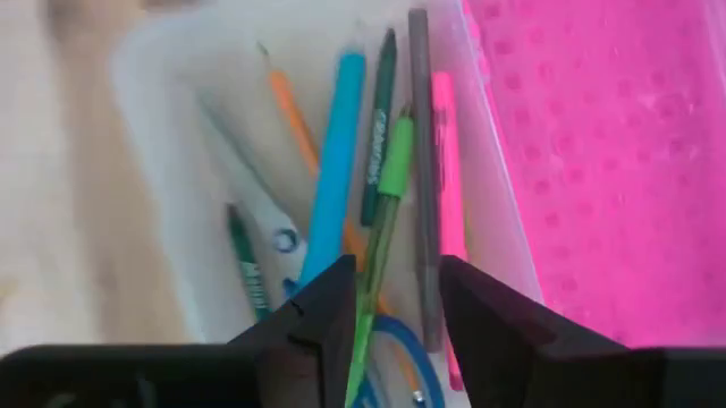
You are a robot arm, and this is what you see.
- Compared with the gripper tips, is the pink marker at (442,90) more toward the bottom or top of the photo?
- Top
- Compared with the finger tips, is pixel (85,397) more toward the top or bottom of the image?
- Bottom
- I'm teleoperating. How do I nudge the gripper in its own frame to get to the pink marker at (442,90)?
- Right by 21 mm, up by 47 mm, forward by 60 mm
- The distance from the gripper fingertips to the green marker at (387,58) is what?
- 97 mm
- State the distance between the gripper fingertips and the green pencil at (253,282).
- 85 mm
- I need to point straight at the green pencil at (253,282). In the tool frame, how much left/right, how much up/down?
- Left by 61 mm, down by 36 mm
